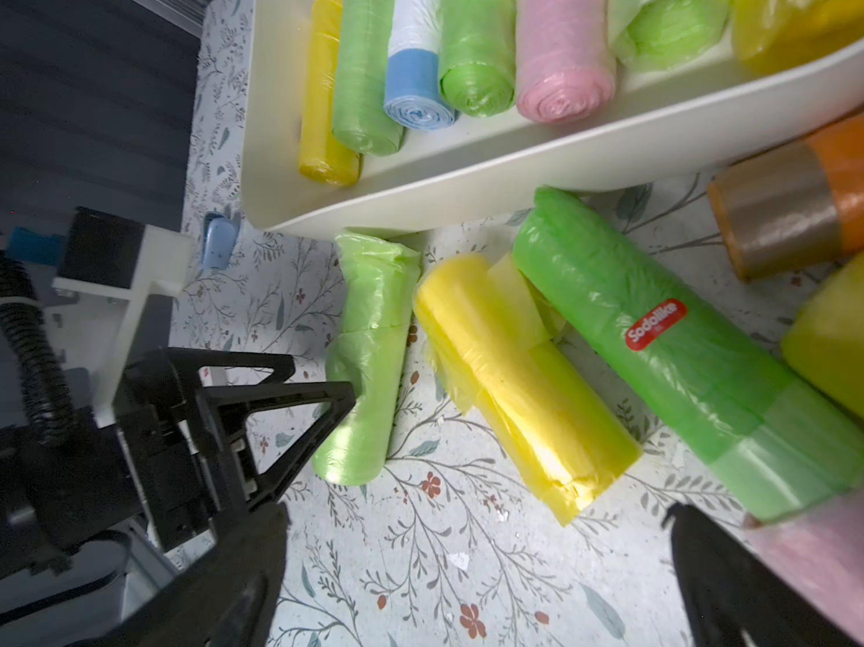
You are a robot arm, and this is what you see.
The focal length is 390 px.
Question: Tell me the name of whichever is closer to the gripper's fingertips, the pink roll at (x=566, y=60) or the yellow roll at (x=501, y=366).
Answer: the yellow roll

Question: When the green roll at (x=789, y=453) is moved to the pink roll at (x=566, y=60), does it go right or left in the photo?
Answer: left

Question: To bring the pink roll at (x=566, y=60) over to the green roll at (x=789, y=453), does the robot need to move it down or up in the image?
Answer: down

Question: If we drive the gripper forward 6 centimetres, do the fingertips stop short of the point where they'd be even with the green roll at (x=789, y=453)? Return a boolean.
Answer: false

